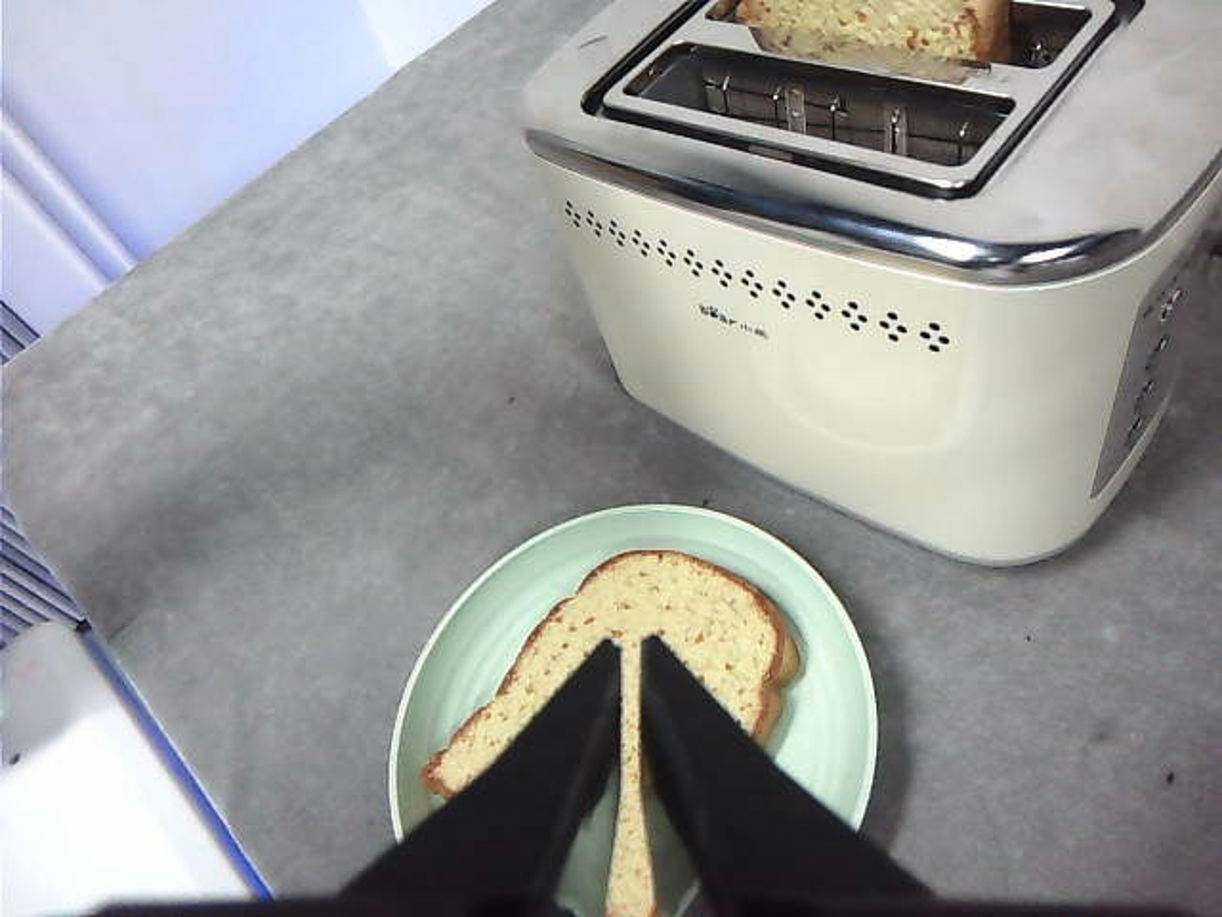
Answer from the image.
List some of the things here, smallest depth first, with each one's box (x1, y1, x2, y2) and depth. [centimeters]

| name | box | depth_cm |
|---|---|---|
| cream toaster | [525, 0, 1222, 565] | 25.3 |
| light green plate | [390, 504, 876, 917] | 33.9 |
| bread slice | [422, 550, 798, 917] | 35.9 |

